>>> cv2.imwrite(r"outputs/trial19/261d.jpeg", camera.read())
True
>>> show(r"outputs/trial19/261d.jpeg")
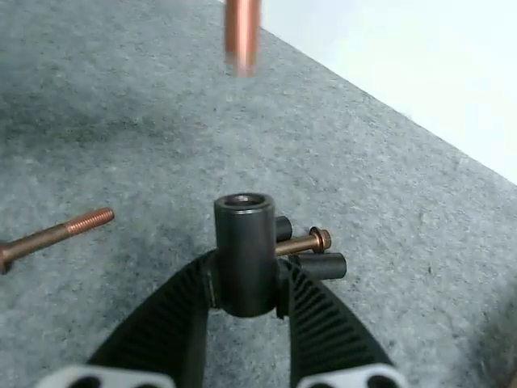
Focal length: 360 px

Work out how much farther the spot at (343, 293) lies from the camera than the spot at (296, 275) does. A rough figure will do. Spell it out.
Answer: twelve centimetres
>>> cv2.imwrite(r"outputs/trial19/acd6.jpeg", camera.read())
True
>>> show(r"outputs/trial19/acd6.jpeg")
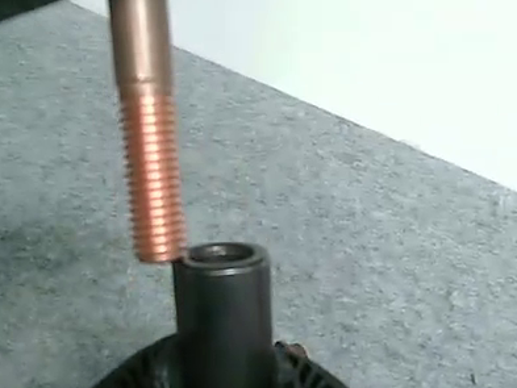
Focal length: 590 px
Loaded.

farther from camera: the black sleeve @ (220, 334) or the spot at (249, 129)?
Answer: the spot at (249, 129)
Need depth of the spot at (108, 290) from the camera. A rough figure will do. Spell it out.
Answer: twenty-nine centimetres
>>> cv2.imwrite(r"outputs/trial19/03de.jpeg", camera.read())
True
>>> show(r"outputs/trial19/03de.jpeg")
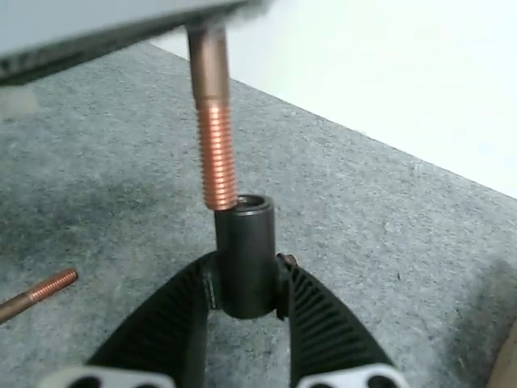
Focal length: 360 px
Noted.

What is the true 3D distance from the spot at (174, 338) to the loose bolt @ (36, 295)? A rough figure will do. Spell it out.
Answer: eighteen centimetres
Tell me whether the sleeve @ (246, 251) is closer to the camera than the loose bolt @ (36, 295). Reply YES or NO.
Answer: YES
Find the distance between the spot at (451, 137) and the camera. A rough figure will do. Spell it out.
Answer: forty-two centimetres
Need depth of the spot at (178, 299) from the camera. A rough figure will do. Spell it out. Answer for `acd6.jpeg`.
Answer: eleven centimetres
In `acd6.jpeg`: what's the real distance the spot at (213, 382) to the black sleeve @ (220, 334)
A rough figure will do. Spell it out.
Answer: one centimetre
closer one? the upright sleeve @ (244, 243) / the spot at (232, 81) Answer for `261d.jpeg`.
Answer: the upright sleeve @ (244, 243)
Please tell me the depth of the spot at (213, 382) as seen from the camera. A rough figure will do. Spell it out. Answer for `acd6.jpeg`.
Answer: eleven centimetres
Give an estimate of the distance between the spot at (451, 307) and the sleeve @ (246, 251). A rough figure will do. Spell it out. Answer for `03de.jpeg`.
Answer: twenty-two centimetres
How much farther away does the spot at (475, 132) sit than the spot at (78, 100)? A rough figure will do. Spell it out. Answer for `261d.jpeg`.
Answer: ten centimetres
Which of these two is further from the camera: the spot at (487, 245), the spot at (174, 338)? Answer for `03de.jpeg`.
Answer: the spot at (487, 245)
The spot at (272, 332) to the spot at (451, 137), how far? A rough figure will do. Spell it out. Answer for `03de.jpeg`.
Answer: thirty-two centimetres
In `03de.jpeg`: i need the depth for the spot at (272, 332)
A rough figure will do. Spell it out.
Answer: twenty-three centimetres
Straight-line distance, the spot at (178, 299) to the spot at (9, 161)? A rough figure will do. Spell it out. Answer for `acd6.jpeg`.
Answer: thirty centimetres
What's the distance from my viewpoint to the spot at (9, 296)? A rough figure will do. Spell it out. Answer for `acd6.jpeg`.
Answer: twenty-eight centimetres
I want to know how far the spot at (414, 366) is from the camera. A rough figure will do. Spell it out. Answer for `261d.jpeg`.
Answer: twenty-two centimetres
